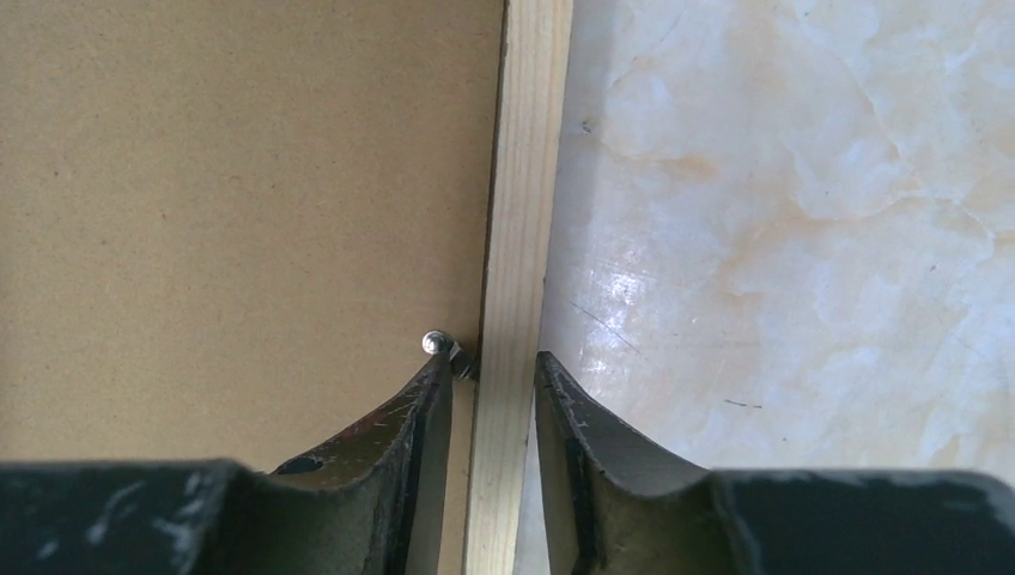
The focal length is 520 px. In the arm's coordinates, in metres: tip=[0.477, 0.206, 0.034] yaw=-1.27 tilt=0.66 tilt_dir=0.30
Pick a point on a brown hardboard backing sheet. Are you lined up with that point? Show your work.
Brown hardboard backing sheet: at (248, 140)
Going straight down, the gripper lands at: (494, 357)
Offset right in the picture ≈ -0.068 m
Offset up in the picture ≈ 0.062 m
Picture right, in the arm's axes = (cos(yaw), sin(yaw)) = (cos(-1.27), sin(-1.27)) = (0.296, -0.955)
Picture up, in the arm's axes = (-sin(yaw), cos(yaw)) = (0.955, 0.296)
Move = offset right · picture right + offset up · picture up = -0.068 · (0.296, -0.955) + 0.062 · (0.955, 0.296) = (0.039, 0.083) m
Goal = tip + move = (0.477, 0.206) + (0.039, 0.083) = (0.516, 0.289) m
Length of the move = √(0.039² + 0.083²) = 0.092 m
Lined up (within 0.02 m)? 0.092 ≥ 0.02, so no
